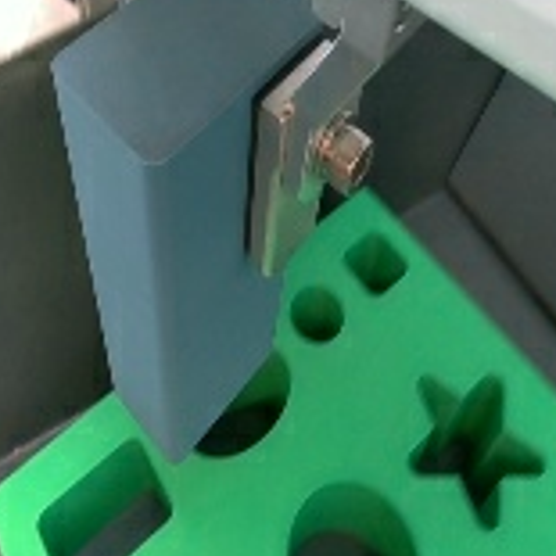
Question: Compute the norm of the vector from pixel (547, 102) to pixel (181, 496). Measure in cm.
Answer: ~27.0cm

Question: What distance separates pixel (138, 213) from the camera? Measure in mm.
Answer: ~112mm

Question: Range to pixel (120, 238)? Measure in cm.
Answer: ~12.3cm

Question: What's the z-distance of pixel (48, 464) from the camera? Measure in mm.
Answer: ~240mm

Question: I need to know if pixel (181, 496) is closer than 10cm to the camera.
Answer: no

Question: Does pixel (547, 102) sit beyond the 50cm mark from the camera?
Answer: no

